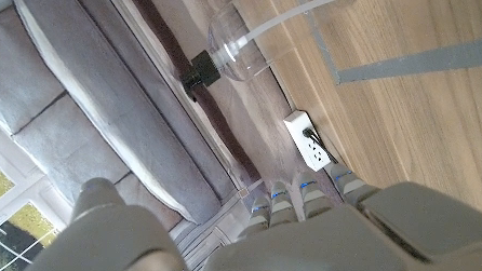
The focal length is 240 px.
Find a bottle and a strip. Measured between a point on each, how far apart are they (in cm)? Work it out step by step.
Bottle: pixel (253, 42), depth ≈ 23.8 cm
Strip: pixel (308, 142), depth ≈ 59.8 cm
Gap in the image plane ≈ 18.0 cm
Depth gap = 59.8 − 23.8 = 36.0 cm
Distance = √(gap in the image plane² + depth gap²) = √(18.0² + 36.0²) = 40.2 cm
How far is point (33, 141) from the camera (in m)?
0.49
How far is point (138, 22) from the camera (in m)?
0.49
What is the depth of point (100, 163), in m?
0.52
